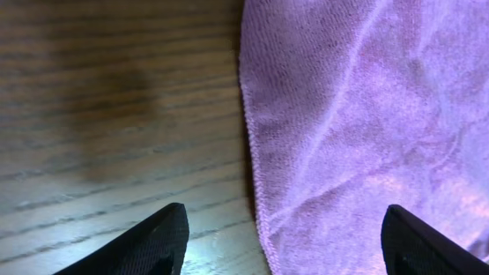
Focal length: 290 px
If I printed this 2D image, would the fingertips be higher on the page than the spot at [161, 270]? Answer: Yes.
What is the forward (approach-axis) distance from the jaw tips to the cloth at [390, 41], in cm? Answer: 11.6 cm.
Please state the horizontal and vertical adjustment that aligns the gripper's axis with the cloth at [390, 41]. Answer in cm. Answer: Right: 7.0 cm and up: 3.5 cm.
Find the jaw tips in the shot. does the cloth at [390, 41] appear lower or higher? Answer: Higher.
